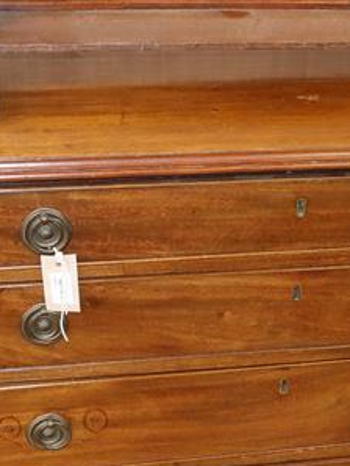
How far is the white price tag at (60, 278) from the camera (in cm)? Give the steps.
Edge pixels: (57, 251), (62, 313)
Physical size ≈ 8.2 cm
Size in the image = √((62 − 57)² + (313 − 251)²) = 62 px
Focal length ≈ 1090 px
Distance from the camera = focal length × physical size ÷ size in the image = 1090 × 8.2 ÷ 62 = 144.2 cm
